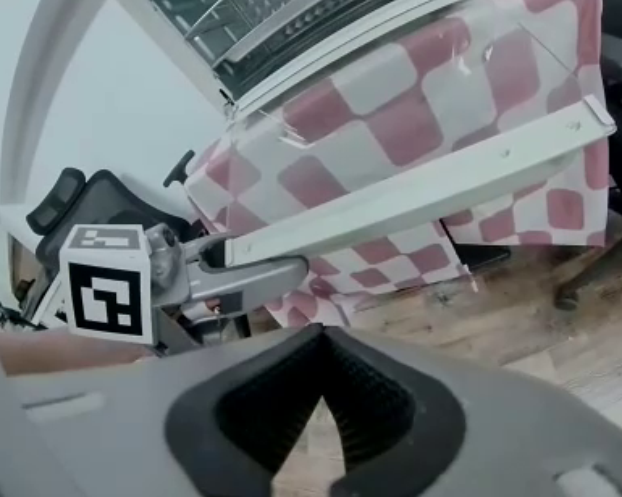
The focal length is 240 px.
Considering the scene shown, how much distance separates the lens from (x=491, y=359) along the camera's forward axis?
21.40 inches

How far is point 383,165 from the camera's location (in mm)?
274

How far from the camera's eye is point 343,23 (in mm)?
211

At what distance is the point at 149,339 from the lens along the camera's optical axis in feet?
0.504

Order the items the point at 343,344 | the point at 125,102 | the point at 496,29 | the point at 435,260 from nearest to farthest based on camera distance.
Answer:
1. the point at 343,344
2. the point at 496,29
3. the point at 435,260
4. the point at 125,102

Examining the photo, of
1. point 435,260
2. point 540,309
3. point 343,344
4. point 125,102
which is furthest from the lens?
point 125,102

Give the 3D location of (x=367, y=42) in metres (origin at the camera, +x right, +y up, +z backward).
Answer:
(0.057, 0.212, -0.195)

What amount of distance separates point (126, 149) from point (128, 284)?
1157 millimetres

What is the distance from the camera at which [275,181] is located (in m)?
0.303

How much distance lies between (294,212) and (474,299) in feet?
2.064

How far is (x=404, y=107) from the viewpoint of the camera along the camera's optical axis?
0.702ft

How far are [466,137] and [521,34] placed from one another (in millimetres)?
129

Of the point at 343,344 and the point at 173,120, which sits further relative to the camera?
the point at 173,120

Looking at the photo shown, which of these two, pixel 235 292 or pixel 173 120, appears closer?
pixel 235 292

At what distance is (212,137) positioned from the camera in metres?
0.867

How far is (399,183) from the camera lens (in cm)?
15.7

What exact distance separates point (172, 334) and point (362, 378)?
0.481 feet

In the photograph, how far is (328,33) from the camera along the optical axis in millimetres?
222

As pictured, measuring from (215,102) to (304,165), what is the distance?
16.3 centimetres

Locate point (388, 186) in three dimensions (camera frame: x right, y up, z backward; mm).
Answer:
(54, 43, -162)

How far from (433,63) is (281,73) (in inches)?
7.03

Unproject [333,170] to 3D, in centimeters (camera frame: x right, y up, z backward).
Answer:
(2.7, 9.5, -28.4)
